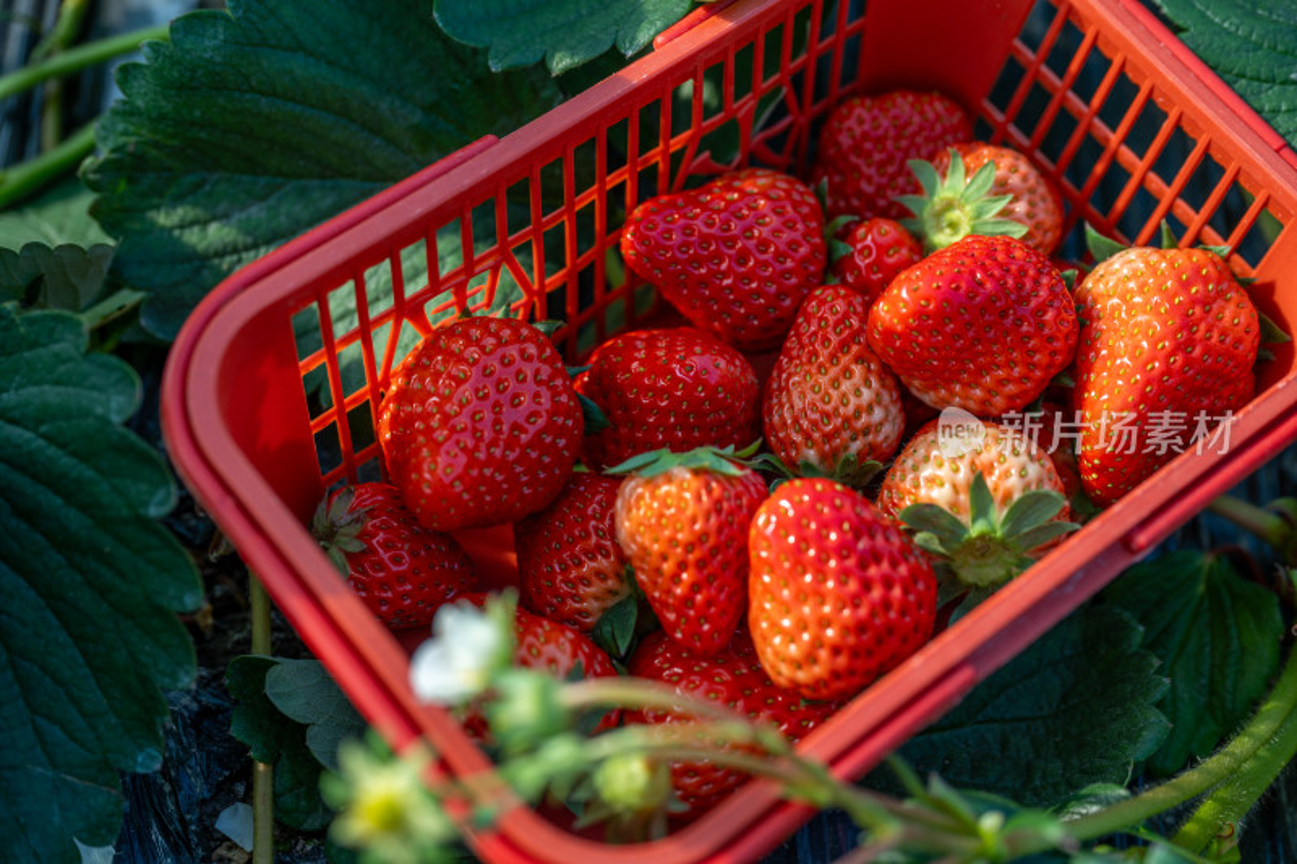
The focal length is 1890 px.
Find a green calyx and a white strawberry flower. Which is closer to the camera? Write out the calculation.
Green calyx: at (988, 534), depth: about 34.2 cm
White strawberry flower: at (462, 652), depth: about 24.5 cm
Comparison: 24.5 < 34.2
Closer: white strawberry flower
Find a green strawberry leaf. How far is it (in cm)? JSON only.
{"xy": [1053, 717], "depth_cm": 38.8}
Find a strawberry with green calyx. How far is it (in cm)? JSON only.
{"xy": [1158, 360], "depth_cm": 36.0}
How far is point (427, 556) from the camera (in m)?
0.364
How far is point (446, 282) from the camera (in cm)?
36.6
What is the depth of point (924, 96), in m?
0.412
